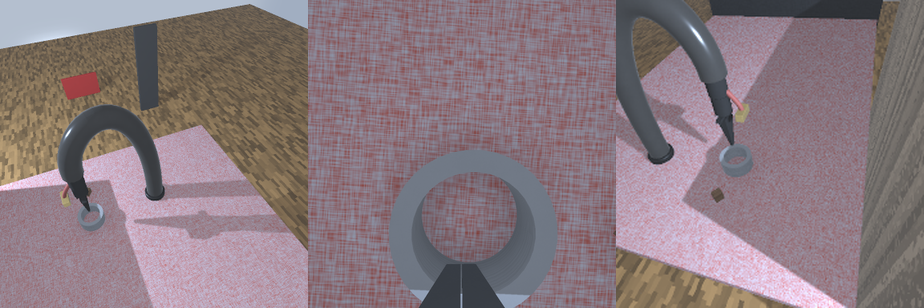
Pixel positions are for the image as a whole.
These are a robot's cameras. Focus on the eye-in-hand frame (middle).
For this image, determine the depth of the spot at pixel (387, 14).
(1) 29.2 cm
(2) 20.1 cm
(3) 13.9 cm
(2)
Is the distance from the camera to the spot at pixel (473, 161) smaller than the distance from the camera to the spot at pixel (319, 63)?
(1) No
(2) Yes
(2)
Let me know the depth of the spot at pixel (324, 244).
(1) 39.2 cm
(2) 20.2 cm
(2)
Could you estimate how far the spot at pixel (563, 305) is from the camera?
(1) 20.7 cm
(2) 40.8 cm
(3) 80.6 cm
(4) 159.0 cm
(1)
how far away is the spot at pixel (308, 124) from the camera in this shot
(1) 29.5 cm
(2) 43.5 cm
(3) 20.0 cm
(3)
Calculate the distance from the spot at pixel (319, 63) to the spot at pixel (563, 305).
(1) 27.3 cm
(2) 7.7 cm
(3) 14.5 cm
(1)
In this picture, how far from the camera is the spot at pixel (578, 194)?
(1) 7.9 cm
(2) 12.8 cm
(3) 20.6 cm
(4) 33.3 cm
(3)
